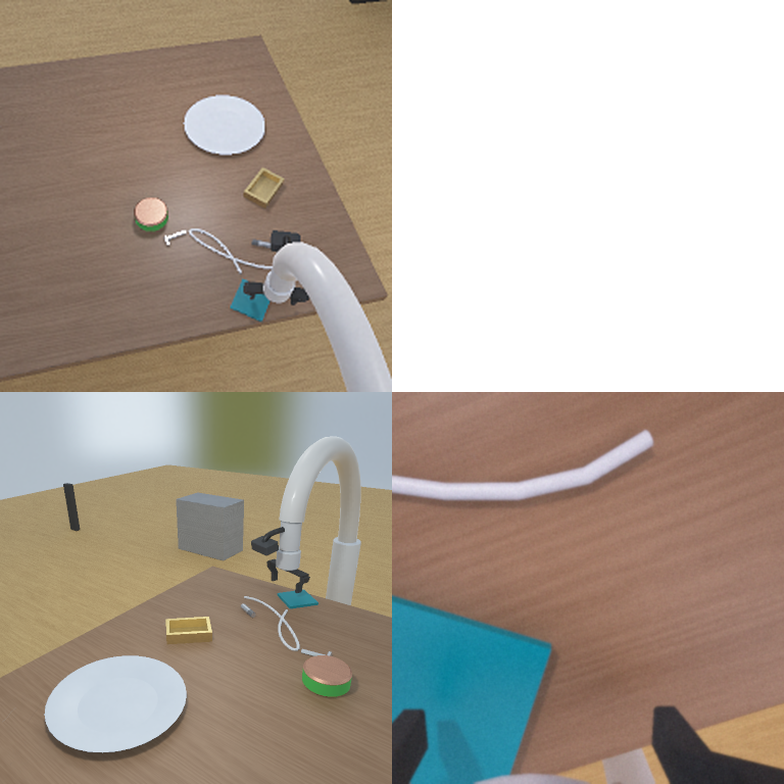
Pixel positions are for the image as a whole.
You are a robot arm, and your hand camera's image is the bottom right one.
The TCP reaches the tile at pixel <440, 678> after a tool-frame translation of 41 mm to the left, 12 mm up and 17 mm forward.
